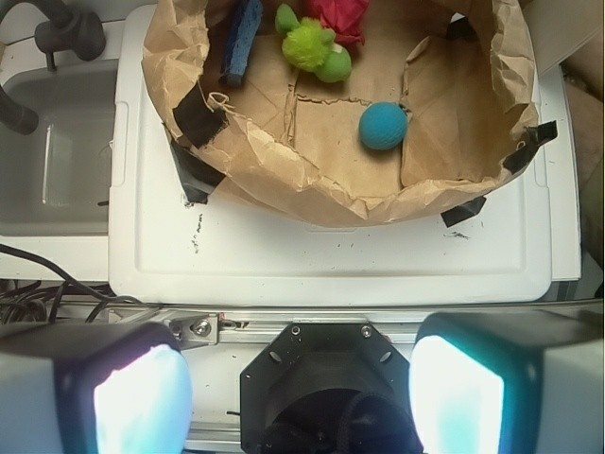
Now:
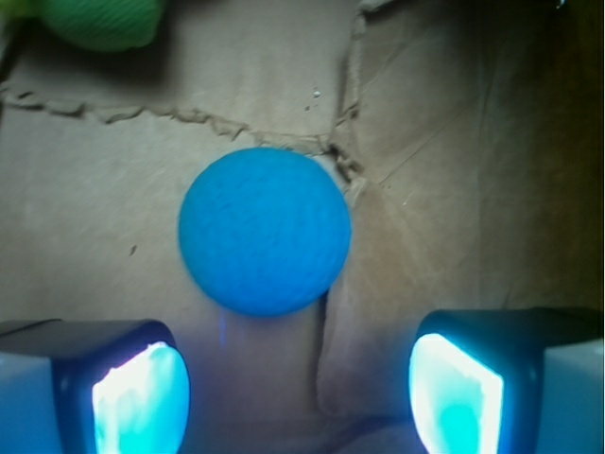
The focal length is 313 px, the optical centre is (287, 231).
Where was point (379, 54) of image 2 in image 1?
[414, 73]
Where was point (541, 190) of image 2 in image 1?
[479, 112]
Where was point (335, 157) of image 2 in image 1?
[401, 109]
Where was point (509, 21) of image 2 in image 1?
[463, 52]
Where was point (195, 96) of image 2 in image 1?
[354, 93]
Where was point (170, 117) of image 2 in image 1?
[347, 101]
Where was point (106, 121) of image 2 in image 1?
[328, 103]
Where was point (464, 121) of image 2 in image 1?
[449, 92]
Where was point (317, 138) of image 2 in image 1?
[394, 103]
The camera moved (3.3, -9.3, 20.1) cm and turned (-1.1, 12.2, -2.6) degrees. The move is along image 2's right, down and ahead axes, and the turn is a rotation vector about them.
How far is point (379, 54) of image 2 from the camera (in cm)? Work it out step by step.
In image 1: (414, 73)
Lens distortion: too large to triangulate
Depth ≈ 9.3 cm
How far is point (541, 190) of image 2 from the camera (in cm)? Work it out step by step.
In image 1: (479, 112)
Lens distortion: too large to triangulate
Depth ≈ 9.6 cm
